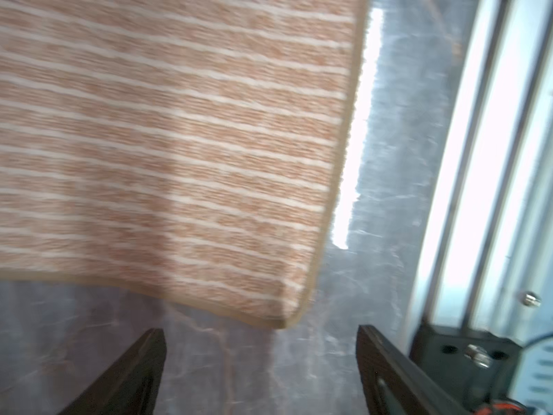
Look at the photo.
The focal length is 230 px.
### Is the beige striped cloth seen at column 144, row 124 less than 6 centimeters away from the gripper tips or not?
no

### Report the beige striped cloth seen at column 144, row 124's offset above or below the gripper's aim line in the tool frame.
up: 6.5 centimeters

